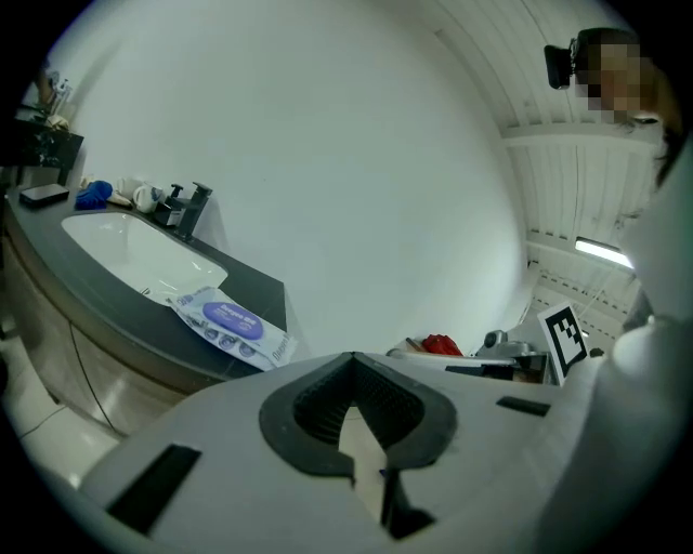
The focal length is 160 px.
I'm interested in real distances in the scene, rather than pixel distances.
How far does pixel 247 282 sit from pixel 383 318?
2.409 feet

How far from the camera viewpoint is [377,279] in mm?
813

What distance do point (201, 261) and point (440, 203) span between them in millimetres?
1134

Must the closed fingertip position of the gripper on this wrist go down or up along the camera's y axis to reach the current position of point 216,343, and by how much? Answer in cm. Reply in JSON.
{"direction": "down", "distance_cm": 4.8}

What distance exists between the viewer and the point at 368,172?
624mm

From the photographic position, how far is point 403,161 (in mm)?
664

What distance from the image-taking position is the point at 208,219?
45.4 cm

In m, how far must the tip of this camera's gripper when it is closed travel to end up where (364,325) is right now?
0.805

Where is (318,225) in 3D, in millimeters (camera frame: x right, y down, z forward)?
(-114, -199, 620)

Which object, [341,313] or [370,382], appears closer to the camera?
[370,382]

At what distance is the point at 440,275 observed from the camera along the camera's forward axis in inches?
39.85

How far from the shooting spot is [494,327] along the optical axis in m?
1.911

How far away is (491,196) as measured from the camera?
1.038m

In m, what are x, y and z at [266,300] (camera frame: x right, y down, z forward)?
(-0.232, 0.070, 0.437)

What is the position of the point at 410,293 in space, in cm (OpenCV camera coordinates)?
(38.0, 10.8, 94.6)

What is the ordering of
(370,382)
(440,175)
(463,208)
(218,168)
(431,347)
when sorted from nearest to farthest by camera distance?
(370,382) < (218,168) < (440,175) < (463,208) < (431,347)

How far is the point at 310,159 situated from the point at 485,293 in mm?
1996

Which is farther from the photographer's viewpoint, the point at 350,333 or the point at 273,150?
the point at 350,333

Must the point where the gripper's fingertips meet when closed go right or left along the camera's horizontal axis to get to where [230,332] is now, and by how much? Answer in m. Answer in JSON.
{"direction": "left", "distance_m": 0.189}

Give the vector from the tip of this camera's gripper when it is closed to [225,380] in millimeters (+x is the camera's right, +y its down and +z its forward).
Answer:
(-174, 89, 59)

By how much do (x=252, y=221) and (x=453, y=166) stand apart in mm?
1128

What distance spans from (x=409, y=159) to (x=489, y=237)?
1122 mm

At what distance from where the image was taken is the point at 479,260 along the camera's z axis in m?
1.194

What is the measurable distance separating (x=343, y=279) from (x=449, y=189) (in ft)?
2.758

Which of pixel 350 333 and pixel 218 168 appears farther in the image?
pixel 350 333

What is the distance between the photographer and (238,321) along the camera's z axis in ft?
0.807

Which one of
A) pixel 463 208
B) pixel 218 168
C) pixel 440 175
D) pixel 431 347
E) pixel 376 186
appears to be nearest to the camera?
pixel 218 168
